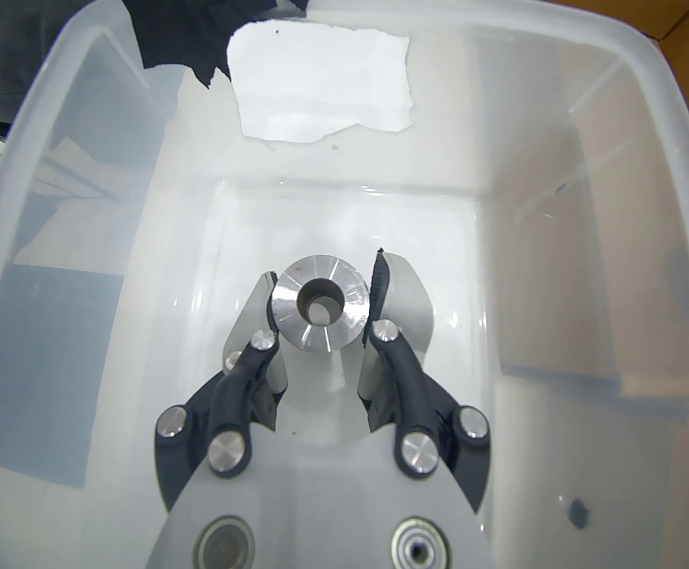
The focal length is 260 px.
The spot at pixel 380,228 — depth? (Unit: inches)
6.3in

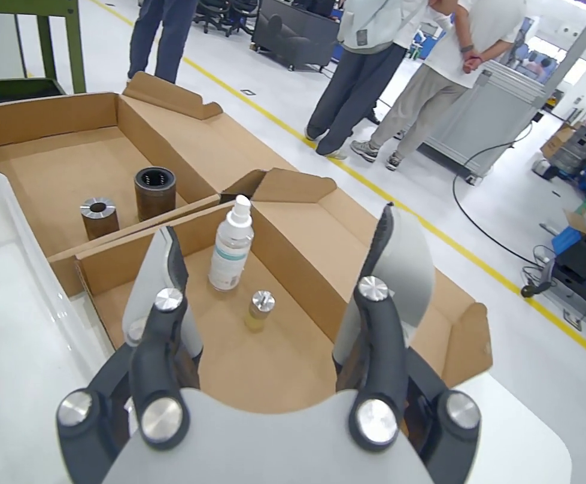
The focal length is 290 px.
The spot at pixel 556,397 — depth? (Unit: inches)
44.9in

